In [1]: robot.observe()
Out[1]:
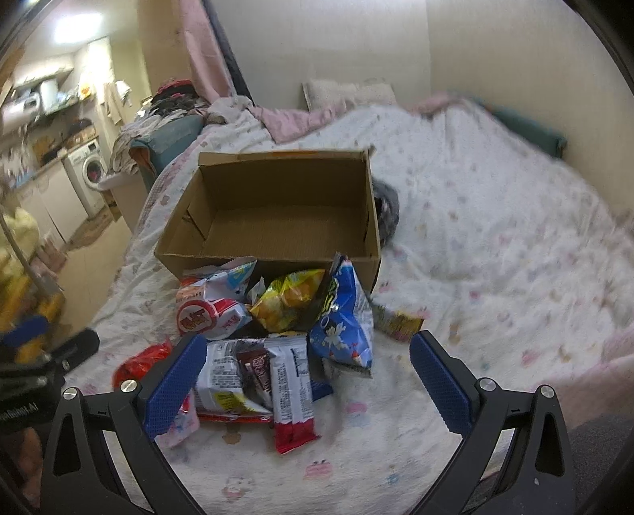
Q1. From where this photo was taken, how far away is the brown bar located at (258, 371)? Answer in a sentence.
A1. The depth of the brown bar located at (258, 371) is 19.6 cm.

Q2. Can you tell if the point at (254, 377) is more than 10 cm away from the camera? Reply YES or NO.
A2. YES

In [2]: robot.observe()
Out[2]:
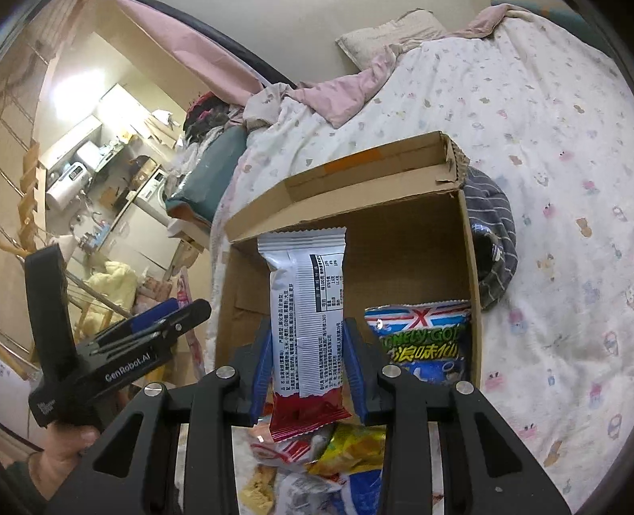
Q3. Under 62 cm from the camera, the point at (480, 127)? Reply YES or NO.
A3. YES

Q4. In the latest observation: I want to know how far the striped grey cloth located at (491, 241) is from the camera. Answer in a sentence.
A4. Judging by eye, the striped grey cloth located at (491, 241) is 20.1 cm from the camera.

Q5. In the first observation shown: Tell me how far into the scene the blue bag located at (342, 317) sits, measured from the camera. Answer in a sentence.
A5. The depth of the blue bag located at (342, 317) is 20.5 cm.

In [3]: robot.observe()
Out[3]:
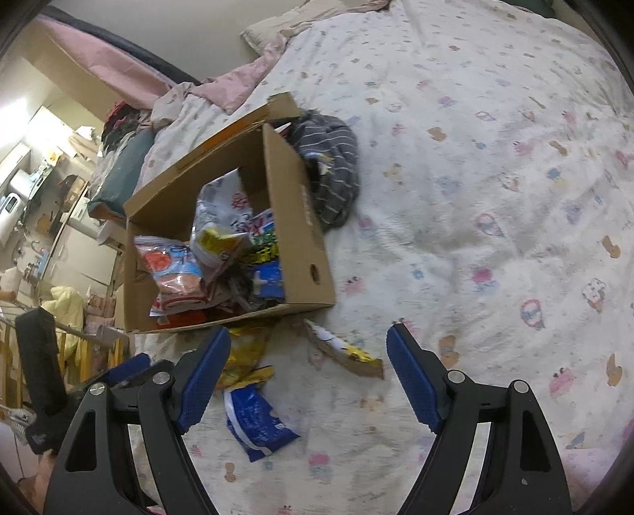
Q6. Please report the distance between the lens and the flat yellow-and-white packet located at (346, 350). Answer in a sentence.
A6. From the viewpoint of this photo, the flat yellow-and-white packet located at (346, 350) is 18.8 cm away.

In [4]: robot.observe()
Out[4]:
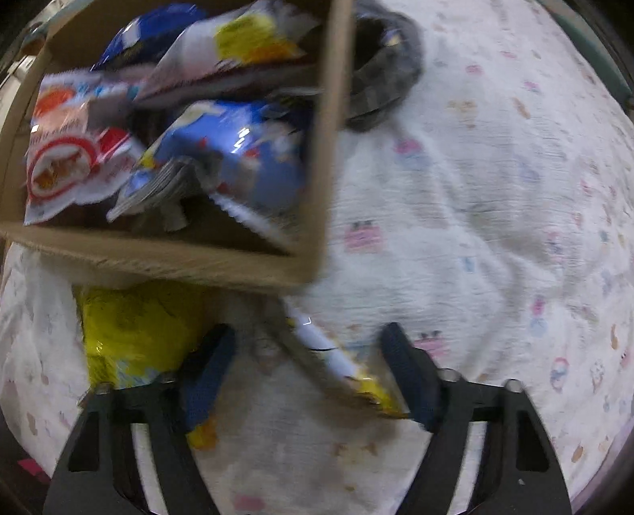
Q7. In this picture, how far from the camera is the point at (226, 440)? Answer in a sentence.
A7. The point at (226, 440) sits 10.8 cm from the camera.

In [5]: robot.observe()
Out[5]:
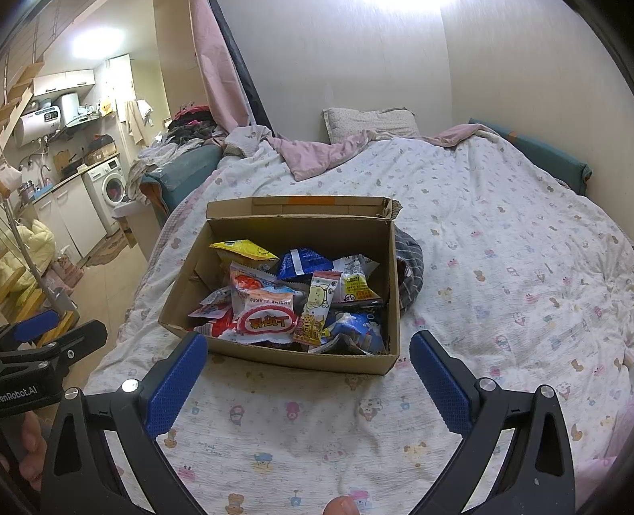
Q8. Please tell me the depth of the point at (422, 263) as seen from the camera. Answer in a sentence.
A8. Seen from the camera, the point at (422, 263) lies at a depth of 38.4 cm.

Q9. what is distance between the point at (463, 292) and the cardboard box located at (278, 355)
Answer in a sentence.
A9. Taking depth into account, the point at (463, 292) and the cardboard box located at (278, 355) are 29.9 cm apart.

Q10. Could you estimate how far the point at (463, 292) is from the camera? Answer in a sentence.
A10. Measured from the camera, the point at (463, 292) is 34.6 cm away.

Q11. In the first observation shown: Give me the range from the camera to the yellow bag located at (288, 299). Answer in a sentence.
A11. The photo places the yellow bag located at (288, 299) at a depth of 25.1 cm.

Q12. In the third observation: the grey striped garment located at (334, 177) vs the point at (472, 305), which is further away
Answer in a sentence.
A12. Comparing how far the grey striped garment located at (334, 177) and the point at (472, 305) are from the camera, the farther is the grey striped garment located at (334, 177).

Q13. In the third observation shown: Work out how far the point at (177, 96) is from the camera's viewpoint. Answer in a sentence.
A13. Seen from the camera, the point at (177, 96) lies at a depth of 72.4 cm.

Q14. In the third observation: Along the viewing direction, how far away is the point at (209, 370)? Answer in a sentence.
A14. The camera depth at the point at (209, 370) is 8.4 cm.

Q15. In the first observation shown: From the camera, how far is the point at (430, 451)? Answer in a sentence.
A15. Looking through the camera, the point at (430, 451) is about 14.9 cm away.

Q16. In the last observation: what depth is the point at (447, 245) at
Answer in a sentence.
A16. The point at (447, 245) appears at a camera distance of 44.8 cm.

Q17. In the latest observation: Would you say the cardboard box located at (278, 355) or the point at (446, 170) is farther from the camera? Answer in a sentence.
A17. From the camera's viewpoint, the farther of the cardboard box located at (278, 355) and the point at (446, 170) is the point at (446, 170).

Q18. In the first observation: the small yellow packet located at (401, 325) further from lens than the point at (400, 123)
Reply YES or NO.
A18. NO

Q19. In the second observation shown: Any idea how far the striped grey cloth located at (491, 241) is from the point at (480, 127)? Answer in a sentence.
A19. The actual distance between the striped grey cloth located at (491, 241) and the point at (480, 127) is close to 29.2 cm.

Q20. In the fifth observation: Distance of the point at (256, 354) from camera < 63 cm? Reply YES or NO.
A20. YES

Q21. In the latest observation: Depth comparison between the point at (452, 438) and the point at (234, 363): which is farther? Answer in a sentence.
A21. Between the point at (452, 438) and the point at (234, 363), the one lying at greater depth is the point at (234, 363).

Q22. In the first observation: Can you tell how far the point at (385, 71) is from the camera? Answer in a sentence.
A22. Seen from the camera, the point at (385, 71) lies at a depth of 137.7 cm.

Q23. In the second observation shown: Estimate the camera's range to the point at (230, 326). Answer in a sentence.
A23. The point at (230, 326) appears at a camera distance of 29.9 cm.

